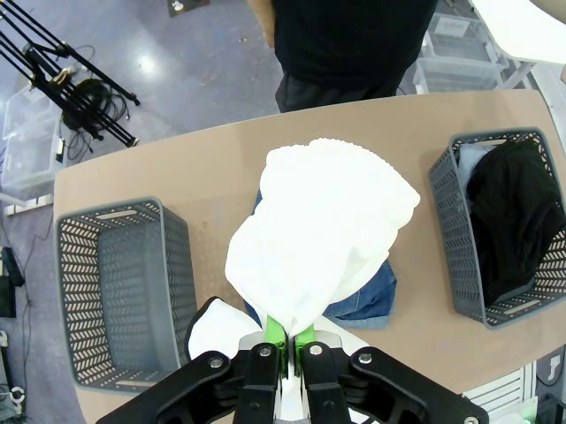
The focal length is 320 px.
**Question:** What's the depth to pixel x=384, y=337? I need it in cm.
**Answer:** Roughly 50.5 cm

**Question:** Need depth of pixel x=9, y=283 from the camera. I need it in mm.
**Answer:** Roughly 1408 mm

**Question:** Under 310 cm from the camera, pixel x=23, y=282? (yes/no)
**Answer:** Yes

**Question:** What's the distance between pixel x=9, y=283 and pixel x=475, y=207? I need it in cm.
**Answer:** Roughly 223.5 cm

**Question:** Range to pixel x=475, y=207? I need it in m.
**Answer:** Roughly 0.413 m

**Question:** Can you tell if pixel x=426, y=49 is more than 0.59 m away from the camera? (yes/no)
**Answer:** Yes

